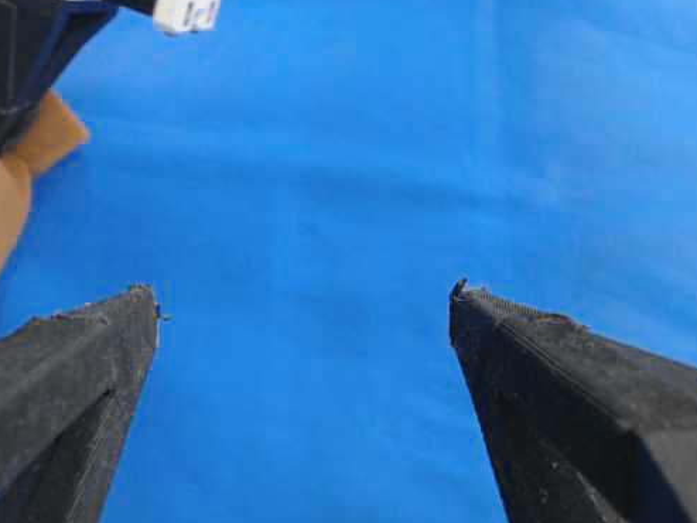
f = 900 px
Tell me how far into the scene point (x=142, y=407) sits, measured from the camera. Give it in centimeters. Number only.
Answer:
34.0
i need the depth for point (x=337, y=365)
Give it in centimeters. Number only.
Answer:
36.1
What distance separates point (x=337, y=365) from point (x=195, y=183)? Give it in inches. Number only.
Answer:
4.3
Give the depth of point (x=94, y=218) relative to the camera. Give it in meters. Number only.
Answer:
0.386
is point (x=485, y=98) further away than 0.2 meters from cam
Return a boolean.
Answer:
True
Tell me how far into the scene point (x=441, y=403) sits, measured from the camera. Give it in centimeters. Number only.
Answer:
35.8
